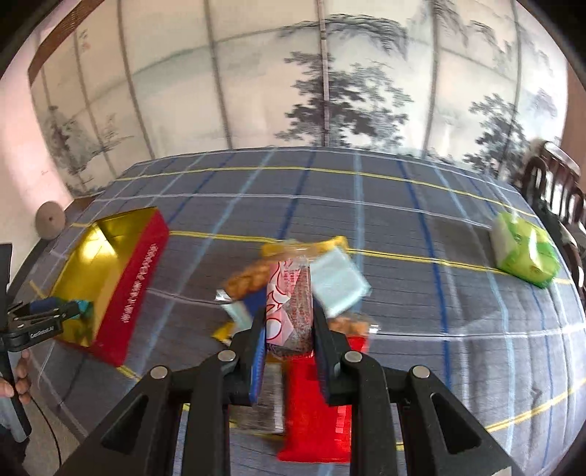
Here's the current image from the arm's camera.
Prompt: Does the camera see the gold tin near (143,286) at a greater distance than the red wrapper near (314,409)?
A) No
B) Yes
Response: B)

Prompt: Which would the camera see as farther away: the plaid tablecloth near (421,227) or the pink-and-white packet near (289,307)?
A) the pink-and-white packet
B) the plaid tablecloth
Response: B)

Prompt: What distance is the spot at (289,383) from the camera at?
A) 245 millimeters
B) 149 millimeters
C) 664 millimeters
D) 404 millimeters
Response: B)

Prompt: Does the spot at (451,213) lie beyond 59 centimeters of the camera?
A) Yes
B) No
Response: B)

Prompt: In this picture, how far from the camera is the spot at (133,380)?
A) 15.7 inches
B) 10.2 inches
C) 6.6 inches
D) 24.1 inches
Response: C)

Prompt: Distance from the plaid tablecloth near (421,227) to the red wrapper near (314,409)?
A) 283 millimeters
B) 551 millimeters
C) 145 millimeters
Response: A)

